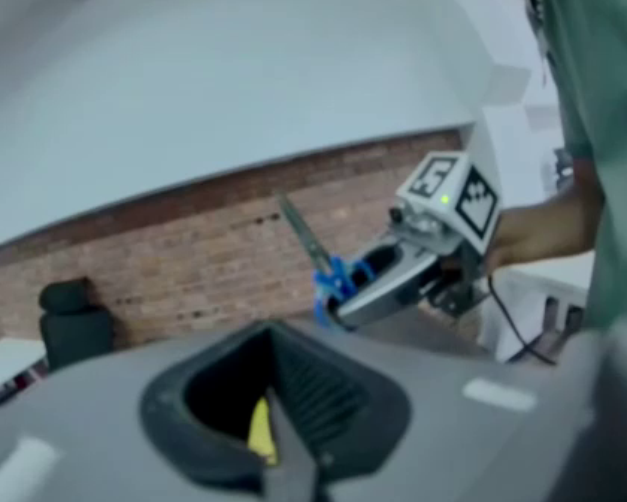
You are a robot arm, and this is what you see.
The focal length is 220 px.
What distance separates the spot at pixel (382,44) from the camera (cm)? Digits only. 75.6
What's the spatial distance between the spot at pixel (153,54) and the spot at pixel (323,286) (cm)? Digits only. 110.8
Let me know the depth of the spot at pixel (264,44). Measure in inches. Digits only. 25.7
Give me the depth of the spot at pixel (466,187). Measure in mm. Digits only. 180
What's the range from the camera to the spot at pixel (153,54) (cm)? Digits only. 55.4
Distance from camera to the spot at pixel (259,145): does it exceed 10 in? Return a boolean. true
